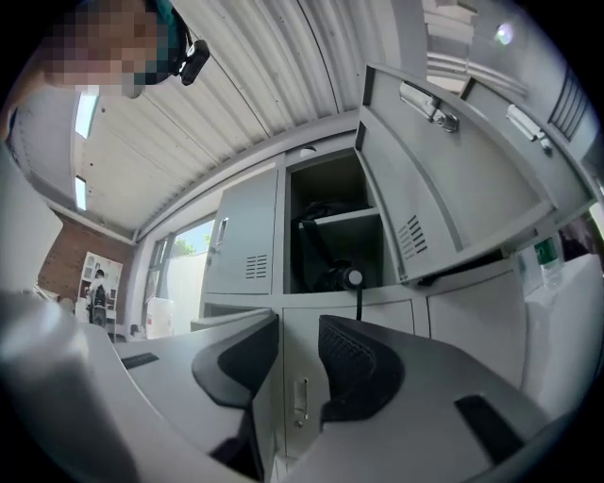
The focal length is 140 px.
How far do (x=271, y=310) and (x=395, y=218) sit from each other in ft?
1.072

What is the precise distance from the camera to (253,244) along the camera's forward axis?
0.383 meters

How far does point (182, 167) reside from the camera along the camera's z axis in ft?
4.533

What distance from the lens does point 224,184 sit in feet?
4.664

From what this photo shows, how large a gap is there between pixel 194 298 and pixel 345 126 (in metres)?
2.442

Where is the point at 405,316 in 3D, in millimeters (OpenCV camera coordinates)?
(191, 132, 207)

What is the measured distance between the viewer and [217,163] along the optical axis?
143.8cm

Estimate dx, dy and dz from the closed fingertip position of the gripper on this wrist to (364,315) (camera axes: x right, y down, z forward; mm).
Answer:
(129, 82, 132)

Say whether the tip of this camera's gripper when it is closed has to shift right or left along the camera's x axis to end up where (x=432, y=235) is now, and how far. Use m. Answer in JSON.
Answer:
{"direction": "right", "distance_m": 0.184}

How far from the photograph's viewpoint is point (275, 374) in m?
0.250

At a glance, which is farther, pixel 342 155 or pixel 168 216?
pixel 168 216

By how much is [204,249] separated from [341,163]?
1.908 m

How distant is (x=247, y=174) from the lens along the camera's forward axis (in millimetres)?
1316

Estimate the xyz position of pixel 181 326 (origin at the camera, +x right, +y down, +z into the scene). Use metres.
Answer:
(-1.582, 1.113, 1.413)

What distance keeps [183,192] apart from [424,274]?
8.220 ft

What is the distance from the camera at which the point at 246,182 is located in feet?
1.668

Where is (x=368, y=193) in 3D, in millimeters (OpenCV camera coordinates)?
(226, -165, 431)

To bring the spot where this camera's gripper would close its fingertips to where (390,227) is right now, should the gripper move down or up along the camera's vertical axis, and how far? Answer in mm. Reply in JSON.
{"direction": "up", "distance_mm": 86}

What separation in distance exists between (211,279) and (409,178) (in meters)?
0.543

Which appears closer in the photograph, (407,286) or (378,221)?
(407,286)

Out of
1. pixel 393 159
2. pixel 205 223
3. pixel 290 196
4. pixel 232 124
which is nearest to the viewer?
pixel 393 159

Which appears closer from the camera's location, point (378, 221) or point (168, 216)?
point (378, 221)

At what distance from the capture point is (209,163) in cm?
141.8

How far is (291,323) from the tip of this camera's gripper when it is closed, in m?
0.206

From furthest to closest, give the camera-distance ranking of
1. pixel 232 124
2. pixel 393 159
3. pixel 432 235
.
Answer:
pixel 232 124, pixel 393 159, pixel 432 235

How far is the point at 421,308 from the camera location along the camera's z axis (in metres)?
0.198

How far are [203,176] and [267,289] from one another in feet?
6.322
